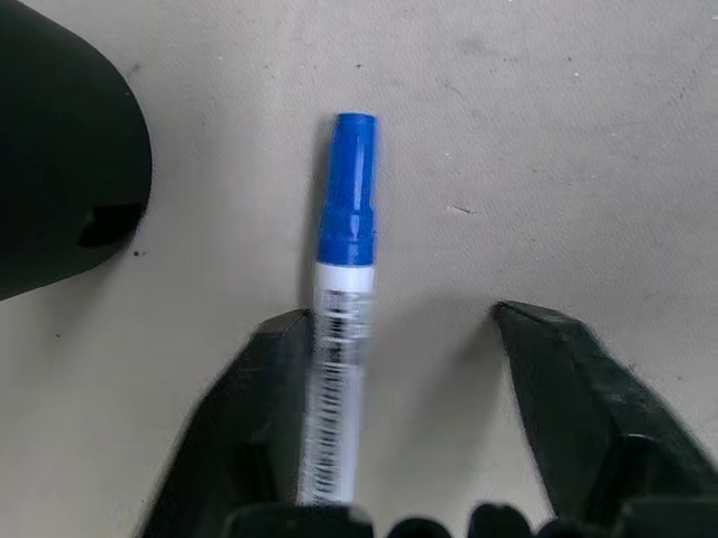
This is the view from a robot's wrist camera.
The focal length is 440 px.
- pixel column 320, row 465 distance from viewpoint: 113 millimetres
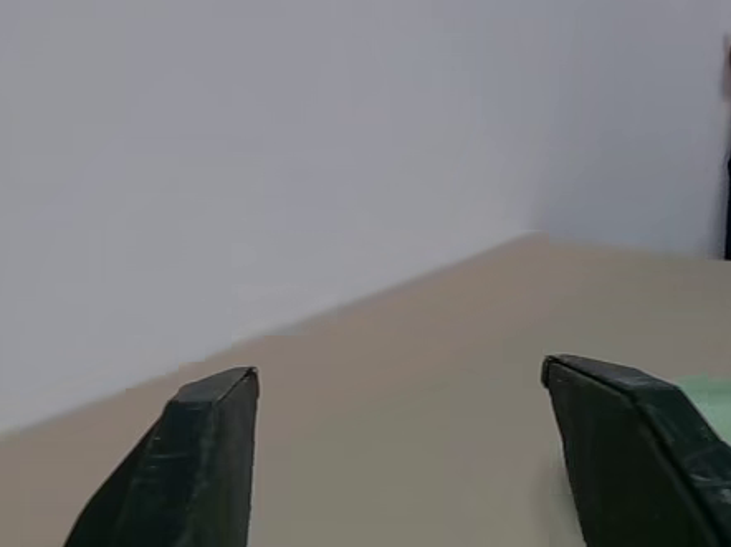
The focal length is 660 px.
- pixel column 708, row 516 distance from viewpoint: 62 millimetres
